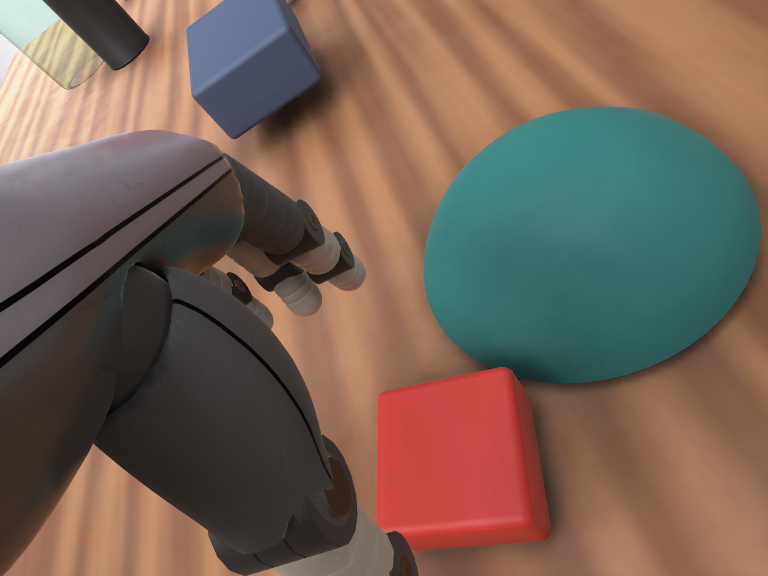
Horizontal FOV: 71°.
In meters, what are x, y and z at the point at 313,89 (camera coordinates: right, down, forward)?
(-0.062, -0.173, 0.467)

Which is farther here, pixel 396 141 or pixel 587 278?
pixel 396 141

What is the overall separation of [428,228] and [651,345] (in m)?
0.14

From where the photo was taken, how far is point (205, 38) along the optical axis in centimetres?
43.9

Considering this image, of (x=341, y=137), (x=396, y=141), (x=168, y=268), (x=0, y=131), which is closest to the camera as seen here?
(x=168, y=268)

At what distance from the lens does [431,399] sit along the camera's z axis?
0.22m

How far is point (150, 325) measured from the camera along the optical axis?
0.237ft

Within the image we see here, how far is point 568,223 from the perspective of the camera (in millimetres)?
213

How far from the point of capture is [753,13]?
0.946 feet

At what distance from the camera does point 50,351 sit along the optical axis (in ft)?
0.18

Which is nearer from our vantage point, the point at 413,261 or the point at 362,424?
the point at 362,424

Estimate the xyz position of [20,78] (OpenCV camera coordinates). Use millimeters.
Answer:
(-682, -393, 1003)

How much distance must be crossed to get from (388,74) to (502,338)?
27.5 centimetres

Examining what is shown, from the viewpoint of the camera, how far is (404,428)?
0.711 ft

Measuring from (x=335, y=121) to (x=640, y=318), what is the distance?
294 mm

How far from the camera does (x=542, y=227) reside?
0.714 feet

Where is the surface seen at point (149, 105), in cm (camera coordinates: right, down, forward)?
(-27.5, -21.4, 62.7)

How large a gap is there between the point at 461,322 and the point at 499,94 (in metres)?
0.18

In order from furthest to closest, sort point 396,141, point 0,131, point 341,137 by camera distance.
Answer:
1. point 0,131
2. point 341,137
3. point 396,141

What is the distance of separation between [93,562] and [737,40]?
454 millimetres

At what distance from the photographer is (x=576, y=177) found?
22.1 centimetres

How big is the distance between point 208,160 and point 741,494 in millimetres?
200

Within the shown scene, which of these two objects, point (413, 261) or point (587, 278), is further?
point (413, 261)
